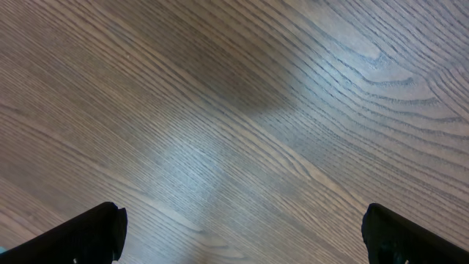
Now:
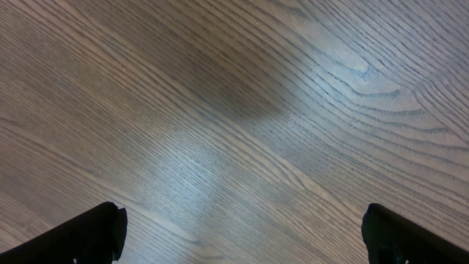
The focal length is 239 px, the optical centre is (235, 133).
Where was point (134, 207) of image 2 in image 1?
[139, 196]
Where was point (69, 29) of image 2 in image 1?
[71, 15]
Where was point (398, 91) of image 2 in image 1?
[410, 79]
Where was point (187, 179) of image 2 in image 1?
[193, 168]
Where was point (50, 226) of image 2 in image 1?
[56, 214]
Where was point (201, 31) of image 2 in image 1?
[207, 17]
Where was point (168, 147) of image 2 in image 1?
[173, 137]
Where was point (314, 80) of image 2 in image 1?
[323, 67]
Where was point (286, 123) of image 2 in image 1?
[293, 112]
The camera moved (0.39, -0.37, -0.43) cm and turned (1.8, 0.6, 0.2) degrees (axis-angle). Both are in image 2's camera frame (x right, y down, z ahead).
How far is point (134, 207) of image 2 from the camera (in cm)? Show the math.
Match in image 1: (139, 196)
Lens distortion: small
With the camera's turn undone = (139, 196) rotated by (-1.8, -0.6, -0.2) degrees = (135, 205)
Shift in y = 205 - 207 = -2 px, too small to triangulate
Depth by eye ≈ 30.9 cm
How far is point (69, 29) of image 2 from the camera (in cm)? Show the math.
Match in image 1: (71, 15)
Lens distortion: small
With the camera's turn undone = (71, 15) rotated by (-1.8, -0.6, -0.2) degrees = (69, 24)
Shift in y = 24 - 29 = -5 px, too small to triangulate
Depth by eye ≈ 24.2 cm
